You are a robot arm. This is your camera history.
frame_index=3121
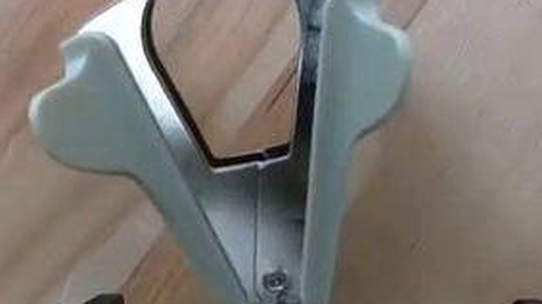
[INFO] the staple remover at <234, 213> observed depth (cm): 9.5
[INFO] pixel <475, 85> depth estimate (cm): 10.8
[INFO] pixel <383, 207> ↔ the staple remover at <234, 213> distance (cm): 2.9
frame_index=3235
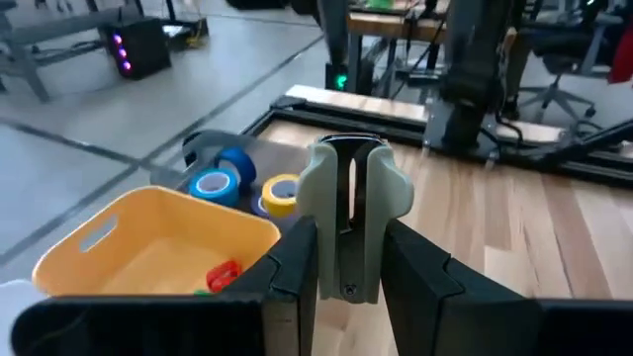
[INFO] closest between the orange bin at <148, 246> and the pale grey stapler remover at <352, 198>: pale grey stapler remover
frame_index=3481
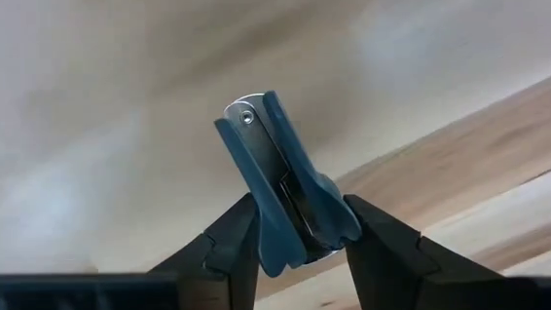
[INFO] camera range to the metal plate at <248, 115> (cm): 9.6
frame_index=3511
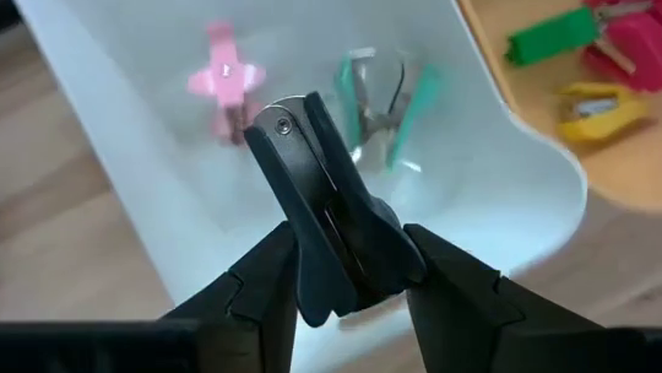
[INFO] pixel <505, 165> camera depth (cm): 16.7
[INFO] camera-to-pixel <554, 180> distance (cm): 14.1
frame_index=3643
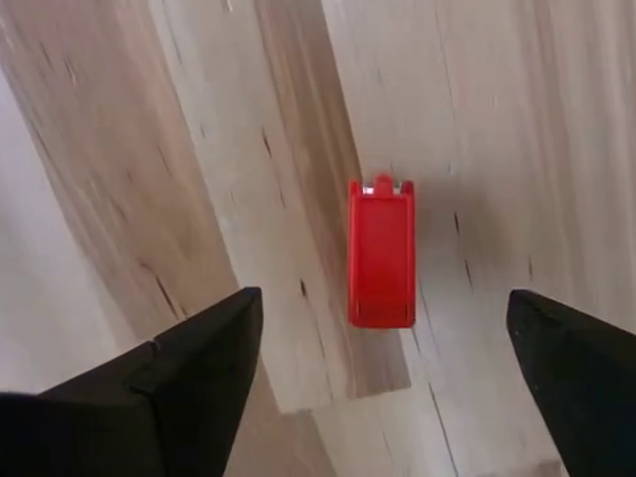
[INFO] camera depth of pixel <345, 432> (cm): 14.3
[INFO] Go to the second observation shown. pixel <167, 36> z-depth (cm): 354.9
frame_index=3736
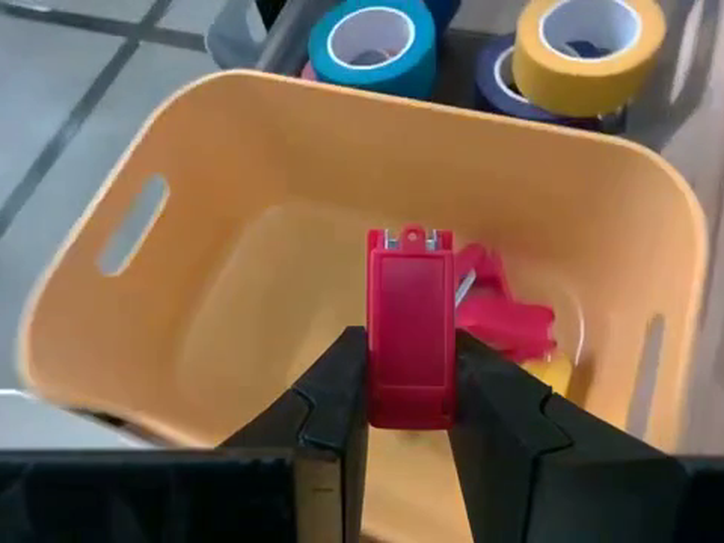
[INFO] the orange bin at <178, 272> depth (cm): 22.9
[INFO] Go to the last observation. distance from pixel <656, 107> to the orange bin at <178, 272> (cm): 25.6
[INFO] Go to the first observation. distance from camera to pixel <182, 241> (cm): 9.6
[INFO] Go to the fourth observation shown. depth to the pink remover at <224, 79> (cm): 16.3
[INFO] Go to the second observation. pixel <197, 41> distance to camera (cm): 406.6
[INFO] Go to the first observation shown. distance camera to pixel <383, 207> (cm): 10.9
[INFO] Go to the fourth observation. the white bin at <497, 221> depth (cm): 15.7
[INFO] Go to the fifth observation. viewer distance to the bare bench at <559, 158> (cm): 11.7
